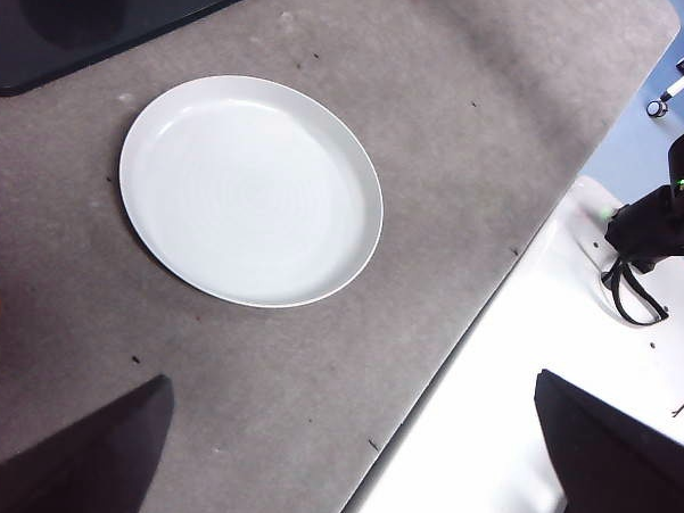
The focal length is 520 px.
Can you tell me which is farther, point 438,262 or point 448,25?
point 448,25

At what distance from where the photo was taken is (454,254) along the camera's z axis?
436 millimetres

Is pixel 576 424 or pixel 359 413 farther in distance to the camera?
pixel 359 413

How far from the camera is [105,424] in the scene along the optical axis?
0.319ft

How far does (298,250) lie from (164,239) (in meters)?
0.092

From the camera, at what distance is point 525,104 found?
1.826 ft

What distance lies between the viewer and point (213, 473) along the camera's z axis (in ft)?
0.994

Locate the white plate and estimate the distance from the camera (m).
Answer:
[250,189], 0.385 m

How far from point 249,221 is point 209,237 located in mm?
32

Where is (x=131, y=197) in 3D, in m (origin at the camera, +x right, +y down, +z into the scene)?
(-0.137, -0.039, 0.342)

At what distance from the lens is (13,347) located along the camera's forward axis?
0.292 m

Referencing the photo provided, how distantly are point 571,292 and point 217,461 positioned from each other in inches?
13.23

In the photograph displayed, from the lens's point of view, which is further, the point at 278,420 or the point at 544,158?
the point at 544,158

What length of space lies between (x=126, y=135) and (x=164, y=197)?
0.047 m

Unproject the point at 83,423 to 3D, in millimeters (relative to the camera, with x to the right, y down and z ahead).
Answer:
(-48, 31, 98)

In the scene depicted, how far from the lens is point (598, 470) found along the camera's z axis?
0.093 metres

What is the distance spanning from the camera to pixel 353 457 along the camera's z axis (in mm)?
336

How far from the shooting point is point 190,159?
0.376 metres
